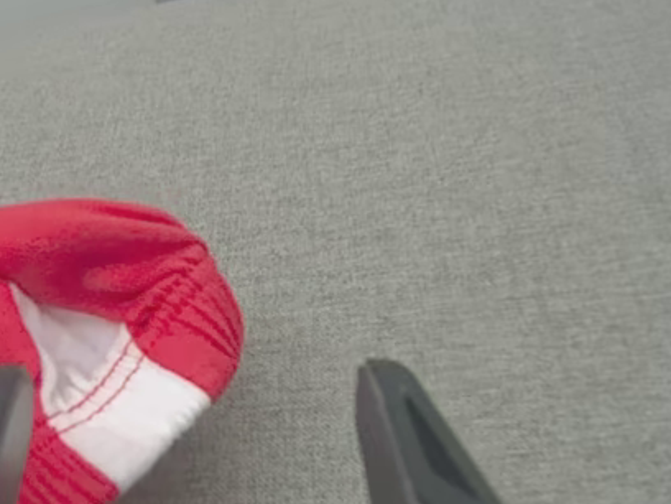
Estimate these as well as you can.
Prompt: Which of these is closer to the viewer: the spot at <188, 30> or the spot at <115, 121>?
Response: the spot at <115, 121>

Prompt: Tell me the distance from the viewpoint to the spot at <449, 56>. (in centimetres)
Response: about 25.6 centimetres

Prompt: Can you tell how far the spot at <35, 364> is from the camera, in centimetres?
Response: about 11.9 centimetres

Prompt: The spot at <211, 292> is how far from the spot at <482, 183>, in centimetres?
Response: about 9.5 centimetres

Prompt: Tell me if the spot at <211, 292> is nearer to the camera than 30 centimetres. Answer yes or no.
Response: yes

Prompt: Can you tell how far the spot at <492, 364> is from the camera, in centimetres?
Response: about 16.9 centimetres

